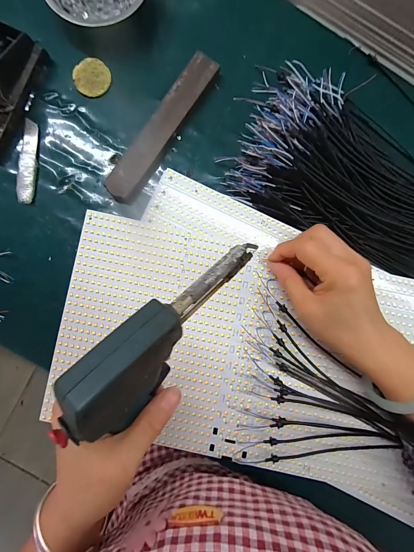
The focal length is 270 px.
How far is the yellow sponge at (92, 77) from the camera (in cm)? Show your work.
Opposite edges: (92, 57), (92, 98)
Real size ≈ 5.1 cm
Apparent size = 98 - 57 = 41 px
Distance from the camera = focal length × real size / apparent size = 270 × 5.1 / 41 = 33.6 cm
